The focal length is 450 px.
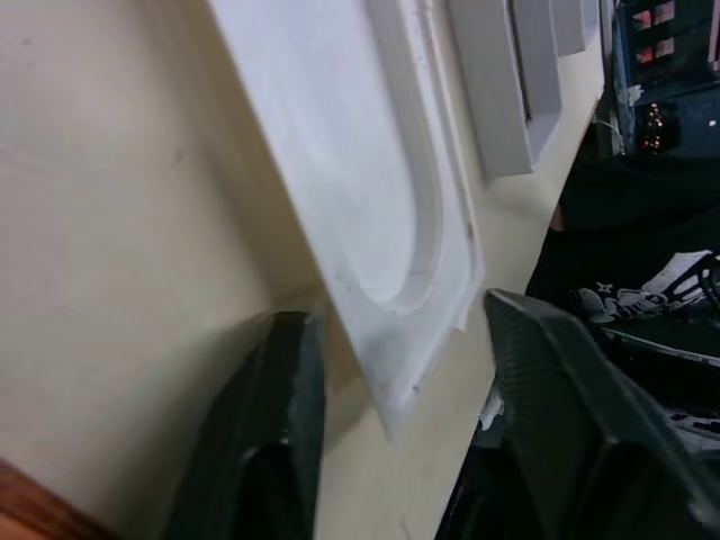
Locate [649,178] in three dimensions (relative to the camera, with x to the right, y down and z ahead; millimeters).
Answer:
(569, -184, 854)

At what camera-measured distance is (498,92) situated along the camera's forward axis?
0.602ft

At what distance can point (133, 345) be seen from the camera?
2.74 inches

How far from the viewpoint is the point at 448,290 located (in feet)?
0.463

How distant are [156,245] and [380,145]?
0.070 metres

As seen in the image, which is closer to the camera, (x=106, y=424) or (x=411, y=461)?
(x=106, y=424)

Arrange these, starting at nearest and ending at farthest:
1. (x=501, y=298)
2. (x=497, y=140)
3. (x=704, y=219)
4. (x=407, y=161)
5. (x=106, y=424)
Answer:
(x=106, y=424) < (x=501, y=298) < (x=407, y=161) < (x=497, y=140) < (x=704, y=219)

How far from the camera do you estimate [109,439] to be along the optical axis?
66 mm

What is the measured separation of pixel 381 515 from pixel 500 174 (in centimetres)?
15.8

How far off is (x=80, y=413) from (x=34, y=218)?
2.8 cm

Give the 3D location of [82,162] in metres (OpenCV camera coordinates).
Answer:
(-0.040, -0.016, 0.063)

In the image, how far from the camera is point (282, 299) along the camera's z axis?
9.2cm

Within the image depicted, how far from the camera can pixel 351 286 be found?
9.8cm

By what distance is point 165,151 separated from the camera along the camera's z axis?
72 millimetres

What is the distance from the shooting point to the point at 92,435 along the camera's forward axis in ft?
0.212

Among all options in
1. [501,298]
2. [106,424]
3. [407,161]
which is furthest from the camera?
[407,161]

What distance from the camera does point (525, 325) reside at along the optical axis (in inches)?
3.19

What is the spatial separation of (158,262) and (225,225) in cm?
1.4

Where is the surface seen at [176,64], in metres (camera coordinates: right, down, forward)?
(-0.030, -0.034, 0.072)

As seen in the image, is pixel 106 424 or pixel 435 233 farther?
pixel 435 233

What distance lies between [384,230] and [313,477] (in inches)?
2.63

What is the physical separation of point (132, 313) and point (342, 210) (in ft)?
0.164
